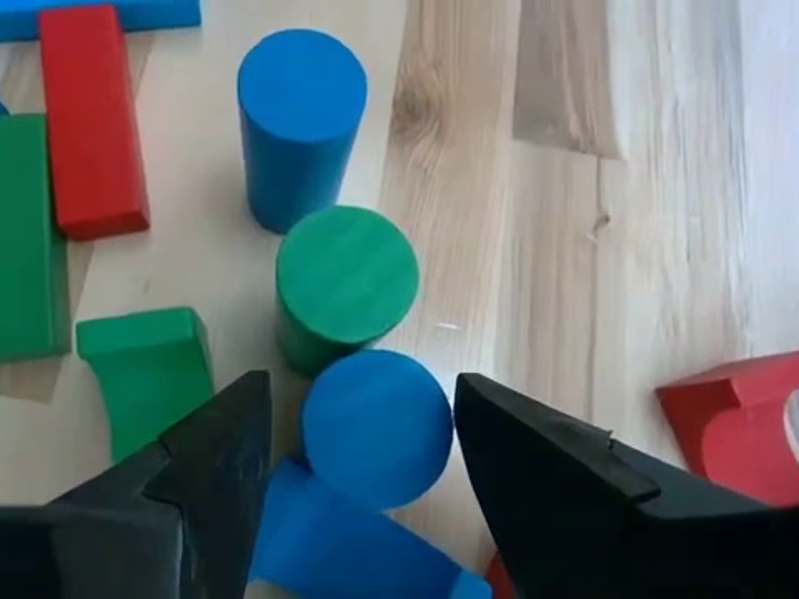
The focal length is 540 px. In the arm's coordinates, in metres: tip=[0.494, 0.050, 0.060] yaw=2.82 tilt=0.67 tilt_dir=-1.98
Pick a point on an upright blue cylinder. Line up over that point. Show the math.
Upright blue cylinder: pixel (378, 430)
Going straight down, the gripper lands at: (380, 393)
Offset right in the picture ≈ -0.002 m
Offset up in the picture ≈ -0.008 m
Picture right, in the arm's axes = (cos(yaw), sin(yaw)) = (cos(2.82), sin(2.82)) = (-0.949, 0.316)
Picture up, in the arm's axes = (-sin(yaw), cos(yaw)) = (-0.316, -0.949)
Move = offset right · picture right + offset up · picture up = -0.002 · (-0.949, 0.316) + (-0.008) · (-0.316, -0.949) = (0.004, 0.007) m
Target = tip + move = (0.494, 0.050) + (0.004, 0.007) = (0.498, 0.057) m
Length of the move = √(0.004² + 0.007²) = 0.008 m
Lined up before moving (within 0.02 m)? 0.008 < 0.02, so yes
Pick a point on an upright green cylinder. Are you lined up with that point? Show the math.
Upright green cylinder: pixel (348, 283)
Going straight down, the gripper lands at: (380, 393)
Offset right in the picture ≈ -0.007 m
Offset up in the picture ≈ 0.022 m
Picture right, in the arm's axes = (cos(yaw), sin(yaw)) = (cos(2.82), sin(2.82)) = (-0.949, 0.316)
Picture up, in the arm's axes = (-sin(yaw), cos(yaw)) = (-0.316, -0.949)
Move = offset right · picture right + offset up · picture up = -0.007 · (-0.949, 0.316) + 0.022 · (-0.316, -0.949) = (0.000, -0.023) m
Target = tip + move = (0.494, 0.050) + (0.000, -0.023) = (0.494, 0.027) m
Length of the move = √(0.000² + (-0.023)²) = 0.023 m
Lined up (within 0.02 m)? 0.023 ≥ 0.02, so no
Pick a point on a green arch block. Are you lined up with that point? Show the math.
Green arch block: pixel (148, 375)
Going straight down, the gripper lands at: (380, 393)
Offset right in the picture ≈ -0.057 m
Offset up in the picture ≈ 0.009 m
Picture right, in the arm's axes = (cos(yaw), sin(yaw)) = (cos(2.82), sin(2.82)) = (-0.949, 0.316)
Picture up, in the arm's axes = (-sin(yaw), cos(yaw)) = (-0.316, -0.949)
Move = offset right · picture right + offset up · picture up = -0.057 · (-0.949, 0.316) + 0.009 · (-0.316, -0.949) = (0.051, -0.027) m
Target = tip + move = (0.494, 0.050) + (0.051, -0.027) = (0.545, 0.023) m
Length of the move = √(0.051² + (-0.027)²) = 0.058 m
Lined up (within 0.02 m)? 0.058 ≥ 0.02, so no
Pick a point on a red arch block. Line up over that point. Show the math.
Red arch block: pixel (748, 425)
Going straight down, the gripper lands at: (380, 393)
Offset right in the picture ≈ 0.114 m
Offset up in the picture ≈ -0.003 m
Picture right, in the arm's axes = (cos(yaw), sin(yaw)) = (cos(2.82), sin(2.82)) = (-0.949, 0.316)
Picture up, in the arm's axes = (-sin(yaw), cos(yaw)) = (-0.316, -0.949)
Move = offset right · picture right + offset up · picture up = 0.114 · (-0.949, 0.316) + (-0.003) · (-0.316, -0.949) = (-0.107, 0.039) m
Target = tip + move = (0.494, 0.050) + (-0.107, 0.039) = (0.387, 0.089) m
Length of the move = √((-0.107)² + 0.039²) = 0.114 m
Lined up before moving (within 0.02 m)? 0.114 ≥ 0.02, so no
